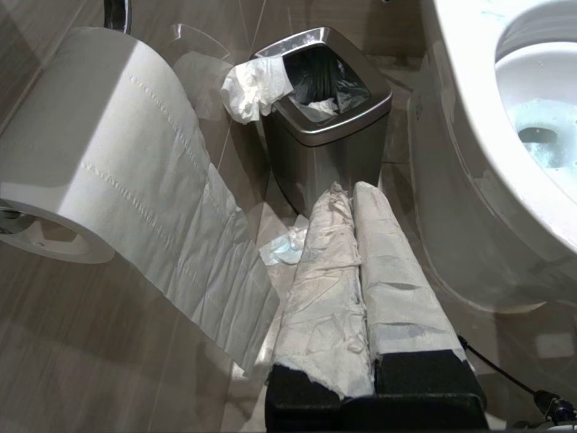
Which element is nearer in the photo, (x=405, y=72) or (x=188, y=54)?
(x=188, y=54)

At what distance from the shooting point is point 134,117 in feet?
0.664

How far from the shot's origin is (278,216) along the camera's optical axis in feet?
3.029

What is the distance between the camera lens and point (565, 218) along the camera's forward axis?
352mm

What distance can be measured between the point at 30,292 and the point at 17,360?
0.150 ft

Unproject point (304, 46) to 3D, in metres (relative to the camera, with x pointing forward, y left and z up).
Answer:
(0.713, -0.030, 0.302)

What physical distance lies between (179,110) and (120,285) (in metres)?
0.220

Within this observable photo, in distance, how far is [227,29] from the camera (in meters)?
0.607

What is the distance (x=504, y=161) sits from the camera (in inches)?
15.53

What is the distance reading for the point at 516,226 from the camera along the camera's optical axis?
382 millimetres

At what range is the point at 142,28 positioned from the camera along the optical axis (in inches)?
14.88

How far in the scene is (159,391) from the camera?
475 millimetres

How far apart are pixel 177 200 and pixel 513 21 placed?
498 millimetres

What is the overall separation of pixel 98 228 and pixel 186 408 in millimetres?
456

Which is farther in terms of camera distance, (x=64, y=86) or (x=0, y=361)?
(x=0, y=361)

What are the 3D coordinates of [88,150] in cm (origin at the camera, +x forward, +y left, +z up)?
(18.2, 8.7, 2.9)

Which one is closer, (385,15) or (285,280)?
(285,280)

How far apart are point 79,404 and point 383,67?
105.8cm

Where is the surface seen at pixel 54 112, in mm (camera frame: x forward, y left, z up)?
(186, 105, 46)

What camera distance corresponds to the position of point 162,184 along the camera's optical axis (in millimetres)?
224

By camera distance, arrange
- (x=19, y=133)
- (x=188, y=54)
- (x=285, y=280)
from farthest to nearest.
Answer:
(x=285, y=280) → (x=188, y=54) → (x=19, y=133)

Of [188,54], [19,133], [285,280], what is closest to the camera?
[19,133]

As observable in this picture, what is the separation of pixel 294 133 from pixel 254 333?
0.321m
